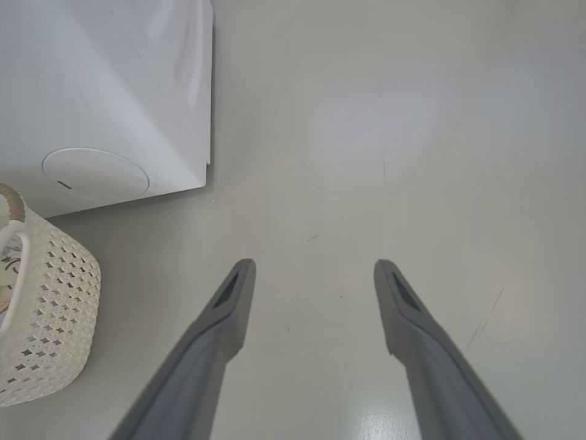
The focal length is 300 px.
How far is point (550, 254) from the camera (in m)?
0.308
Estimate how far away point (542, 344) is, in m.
0.273
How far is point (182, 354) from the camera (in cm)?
6.5
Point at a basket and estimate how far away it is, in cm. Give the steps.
Pixel: (24, 362)
Edges: (7, 186), (7, 405)
Size in the image = 405 − 186 = 219 px
True size ≈ 19.6 cm
Distance from the camera = focal length × true size / size in the image = 300 × 19.6 / 219 = 26.8 cm
